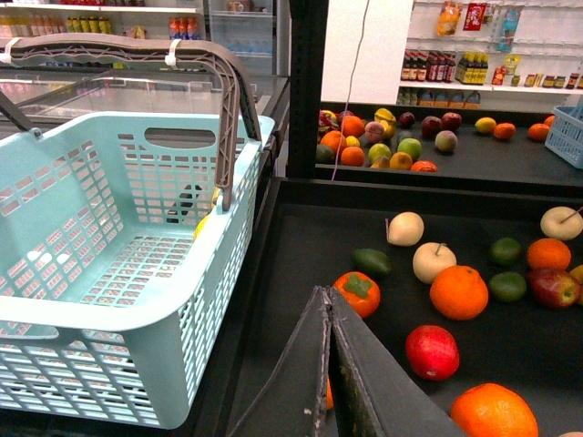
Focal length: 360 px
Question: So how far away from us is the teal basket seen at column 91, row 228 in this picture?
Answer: About 19.7 in.

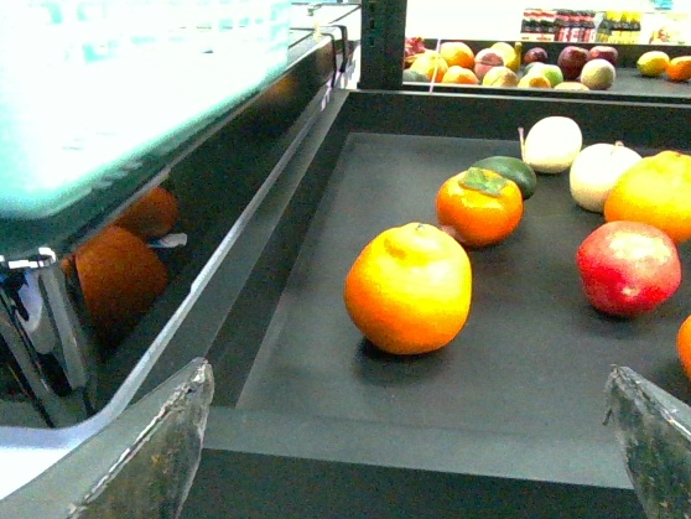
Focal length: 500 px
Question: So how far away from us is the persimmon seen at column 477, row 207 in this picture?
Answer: About 19.3 in.

